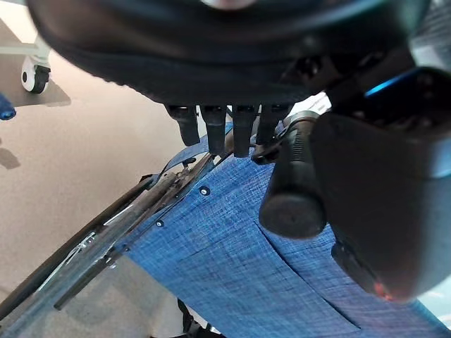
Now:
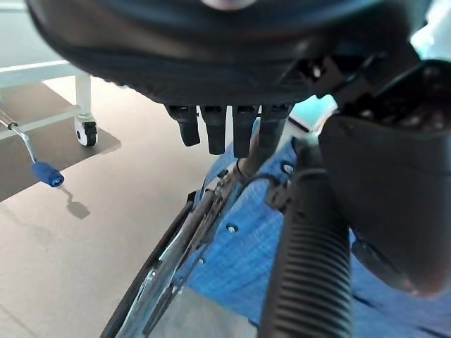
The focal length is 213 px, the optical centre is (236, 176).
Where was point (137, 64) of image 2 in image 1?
on the gripper
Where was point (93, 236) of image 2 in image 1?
[20, 191]
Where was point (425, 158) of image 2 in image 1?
on the gripper
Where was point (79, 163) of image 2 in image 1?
[18, 107]
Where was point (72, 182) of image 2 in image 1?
[5, 126]
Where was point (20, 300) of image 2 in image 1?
out of view
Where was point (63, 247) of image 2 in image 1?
out of view
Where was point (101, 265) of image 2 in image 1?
[24, 223]
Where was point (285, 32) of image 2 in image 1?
on the gripper
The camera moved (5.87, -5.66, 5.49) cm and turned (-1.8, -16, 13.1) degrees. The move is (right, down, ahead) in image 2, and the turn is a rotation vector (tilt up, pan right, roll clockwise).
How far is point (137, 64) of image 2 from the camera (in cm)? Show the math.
Match in image 1: it moves with the camera, so can't triangulate
Depth ≈ 5.5 cm
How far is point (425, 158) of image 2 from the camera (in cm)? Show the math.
Match in image 1: it moves with the camera, so can't triangulate
Depth ≈ 4.4 cm
